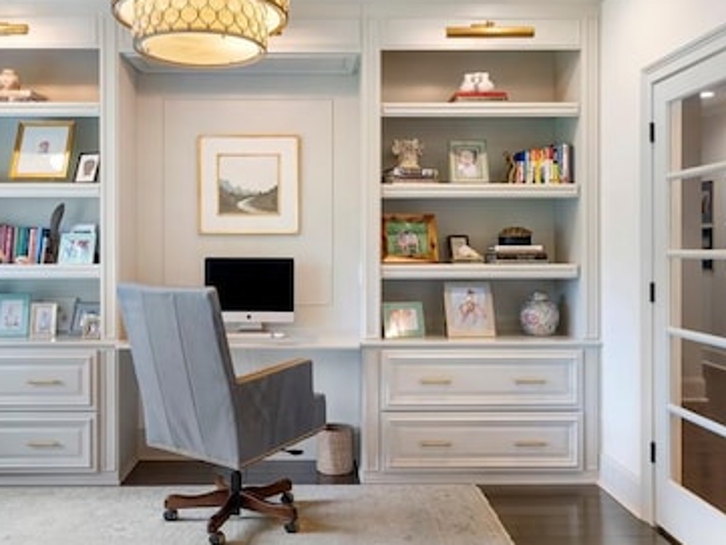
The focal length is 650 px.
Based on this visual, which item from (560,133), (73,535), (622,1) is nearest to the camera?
(73,535)

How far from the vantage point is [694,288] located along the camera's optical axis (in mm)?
2771

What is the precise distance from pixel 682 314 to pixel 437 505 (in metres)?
1.39

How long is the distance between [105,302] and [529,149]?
252 cm

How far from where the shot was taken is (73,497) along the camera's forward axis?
10.4 ft

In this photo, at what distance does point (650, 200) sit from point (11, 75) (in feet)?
10.8

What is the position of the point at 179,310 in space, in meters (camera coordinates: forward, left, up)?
(2.52, 0.73, -0.15)

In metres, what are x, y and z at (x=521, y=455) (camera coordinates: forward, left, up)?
(3.53, -0.83, -0.96)

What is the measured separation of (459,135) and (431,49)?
1.89ft

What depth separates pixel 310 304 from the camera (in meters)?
3.86

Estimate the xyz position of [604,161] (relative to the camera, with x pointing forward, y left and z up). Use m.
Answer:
(3.48, -1.24, 0.58)

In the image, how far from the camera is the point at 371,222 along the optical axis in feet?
11.4

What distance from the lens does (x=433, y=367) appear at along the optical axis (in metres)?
3.48

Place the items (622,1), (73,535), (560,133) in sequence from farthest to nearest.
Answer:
(560,133), (622,1), (73,535)

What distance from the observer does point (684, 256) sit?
282 cm

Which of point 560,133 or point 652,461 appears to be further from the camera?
point 560,133

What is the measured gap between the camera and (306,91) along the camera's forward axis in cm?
383

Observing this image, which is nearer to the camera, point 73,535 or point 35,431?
point 73,535

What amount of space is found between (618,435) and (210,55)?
265cm

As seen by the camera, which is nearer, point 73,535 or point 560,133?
point 73,535

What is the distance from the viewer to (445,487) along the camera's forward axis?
341cm

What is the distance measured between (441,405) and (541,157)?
4.77 feet

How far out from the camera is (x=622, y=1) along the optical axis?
3.27 meters
